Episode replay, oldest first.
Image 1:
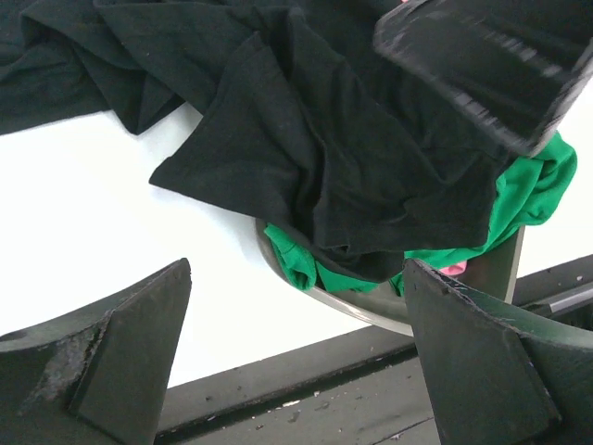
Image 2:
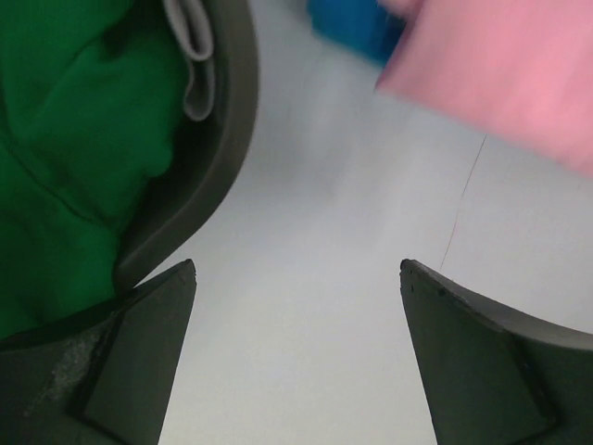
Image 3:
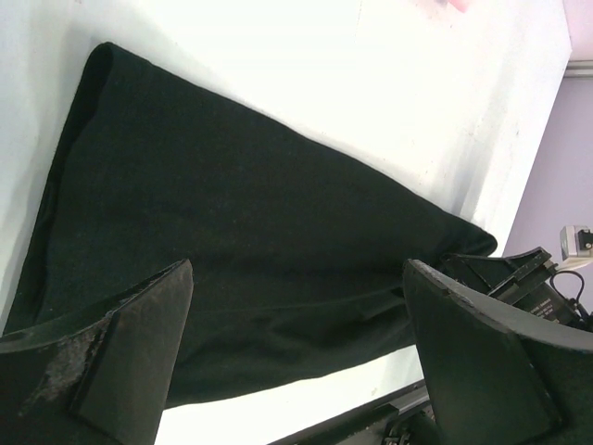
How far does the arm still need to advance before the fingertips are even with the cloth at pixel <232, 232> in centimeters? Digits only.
7
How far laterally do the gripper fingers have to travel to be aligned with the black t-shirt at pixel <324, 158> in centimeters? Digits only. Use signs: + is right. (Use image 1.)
+2
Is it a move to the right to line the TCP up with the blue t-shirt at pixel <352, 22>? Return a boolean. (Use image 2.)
True
